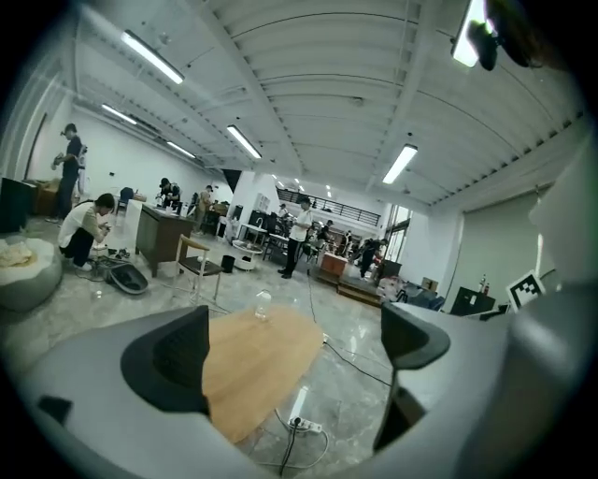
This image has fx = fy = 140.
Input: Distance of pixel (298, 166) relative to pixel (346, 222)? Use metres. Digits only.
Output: 2.391
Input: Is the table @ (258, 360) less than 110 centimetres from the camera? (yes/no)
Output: yes
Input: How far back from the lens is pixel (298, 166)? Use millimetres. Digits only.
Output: 3514
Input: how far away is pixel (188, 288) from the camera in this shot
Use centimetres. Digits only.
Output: 138.5
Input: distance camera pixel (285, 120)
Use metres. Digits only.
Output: 2.073
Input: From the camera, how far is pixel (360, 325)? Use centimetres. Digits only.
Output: 185.5
